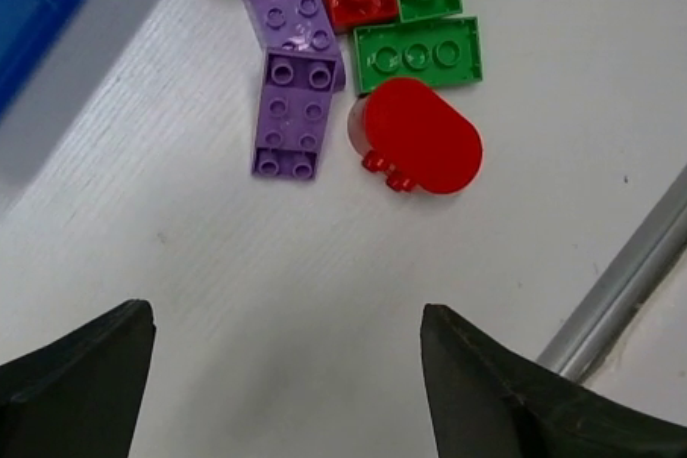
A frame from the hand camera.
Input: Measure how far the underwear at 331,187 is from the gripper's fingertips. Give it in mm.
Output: Underwear not found
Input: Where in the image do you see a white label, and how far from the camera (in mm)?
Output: No white label visible
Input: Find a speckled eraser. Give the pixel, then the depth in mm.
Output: Not in this picture
